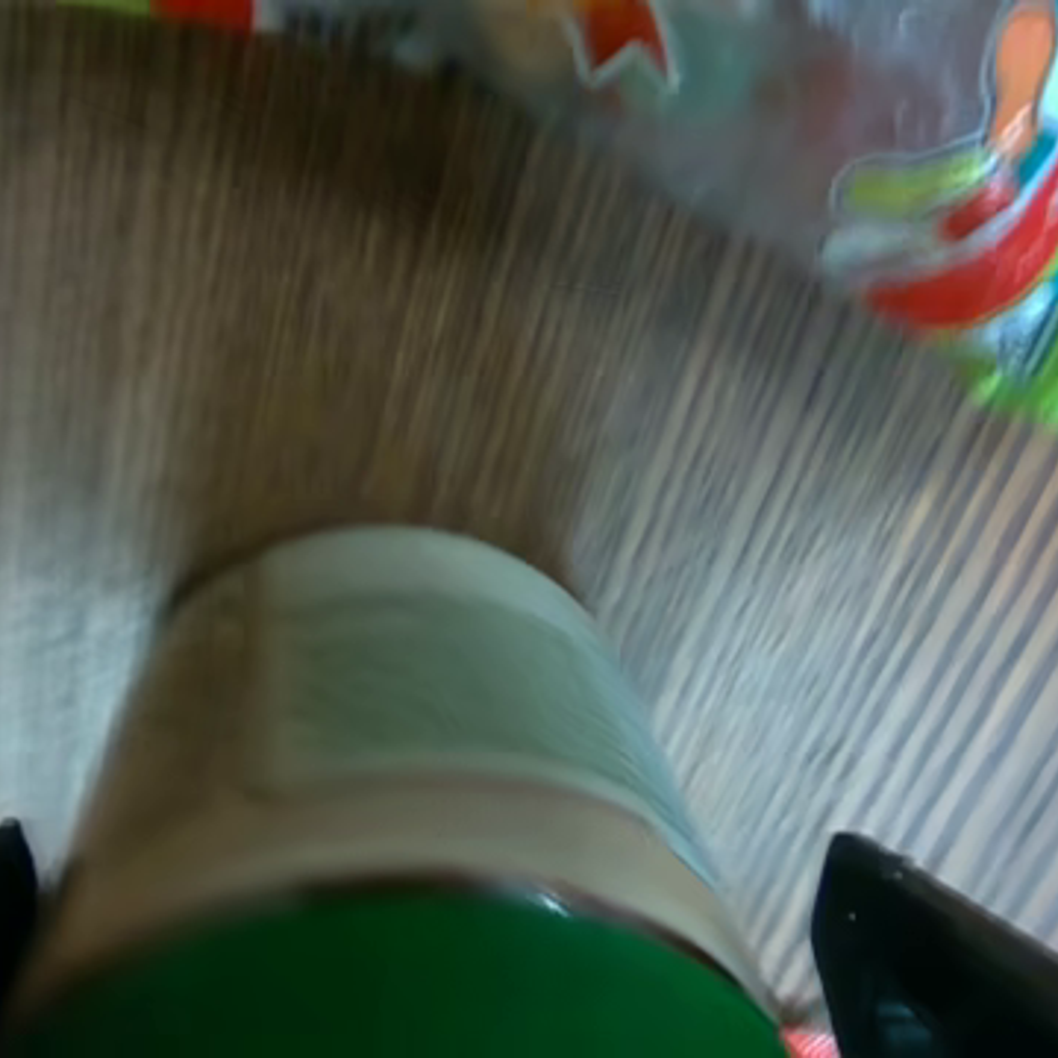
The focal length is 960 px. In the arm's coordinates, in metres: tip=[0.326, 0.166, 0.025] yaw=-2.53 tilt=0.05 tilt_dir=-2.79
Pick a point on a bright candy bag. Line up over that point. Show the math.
Bright candy bag: pixel (1009, 157)
Spot straight below the gripper: (409, 661)
Error right in the picture ≈ 0.049 m
Error up in the picture ≈ 0.066 m
Picture right, in the arm's axes = (cos(yaw), sin(yaw)) = (cos(-2.53), sin(-2.53)) = (-0.819, -0.574)
Picture up, in the arm's axes = (-sin(yaw), cos(yaw)) = (0.574, -0.819)
Move = error right · picture right + error up · picture up = 0.049 · (-0.819, -0.574) + 0.066 · (0.574, -0.819) = (-0.002, -0.082) m
Goal = tip + move = (0.326, 0.166) + (-0.002, -0.082) = (0.324, 0.084) m
Distance to move = √((-0.002)² + (-0.082)²) = 0.082 m
Already lined up (within 0.02 m)? 0.082 ≥ 0.02, so no
